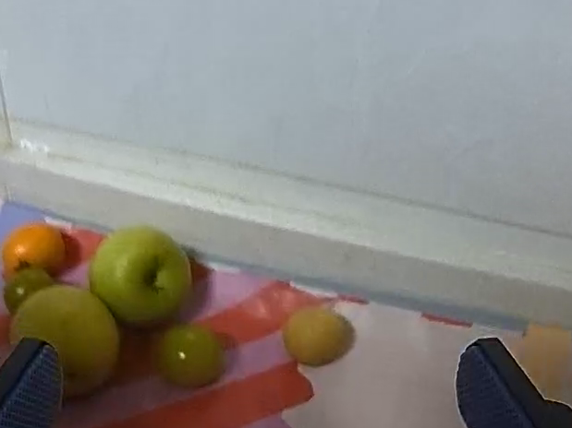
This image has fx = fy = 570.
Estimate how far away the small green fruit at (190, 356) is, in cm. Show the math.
Real span ≈ 3.0 cm
Edge pixels: (155, 356), (224, 356)
Span in the image = 224 - 155 = 69 px
Depth = focal length × real span / span in the image = 570 × 3.0 / 69 = 24.8 cm
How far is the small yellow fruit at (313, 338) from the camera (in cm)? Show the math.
Real span ≈ 2.9 cm
Edge pixels: (294, 358), (338, 313)
Span in the image = √((338 - 294)² + (358 - 313)²) = 63 px
Depth = focal length × real span / span in the image = 570 × 2.9 / 63 = 26.2 cm
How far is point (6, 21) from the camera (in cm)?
28.3
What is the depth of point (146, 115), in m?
0.288
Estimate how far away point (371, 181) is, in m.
0.267
